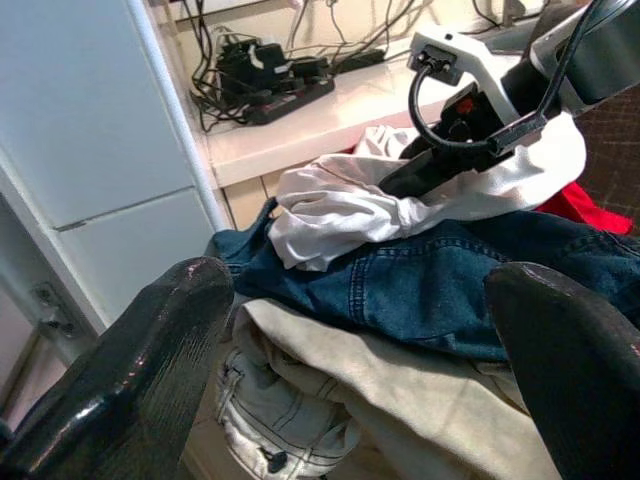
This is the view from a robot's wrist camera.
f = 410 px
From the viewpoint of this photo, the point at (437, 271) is 26.0 centimetres away.
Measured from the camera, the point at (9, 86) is 27.7 centimetres away.
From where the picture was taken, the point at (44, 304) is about 37.8 centimetres away.
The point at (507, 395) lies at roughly 26.0 centimetres from the camera.
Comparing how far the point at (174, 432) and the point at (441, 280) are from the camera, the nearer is the point at (174, 432).
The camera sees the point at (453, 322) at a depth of 24.8 centimetres.
